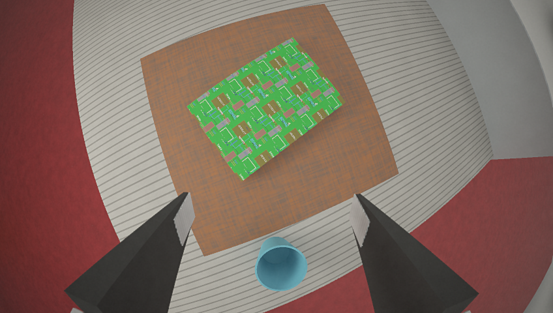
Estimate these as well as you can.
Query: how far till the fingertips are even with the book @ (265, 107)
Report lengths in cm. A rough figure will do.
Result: Looks like 29 cm.
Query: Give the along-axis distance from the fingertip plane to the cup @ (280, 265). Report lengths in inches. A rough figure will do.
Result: 7 in forward.
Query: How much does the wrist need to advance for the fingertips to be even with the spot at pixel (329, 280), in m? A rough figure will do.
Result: The spot at pixel (329, 280): 0.17 m.
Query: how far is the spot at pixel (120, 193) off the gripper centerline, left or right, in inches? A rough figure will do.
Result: Maybe 12 in to the left.
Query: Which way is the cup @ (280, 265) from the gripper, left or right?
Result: right
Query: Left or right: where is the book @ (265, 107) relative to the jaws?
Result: Hmm, left.
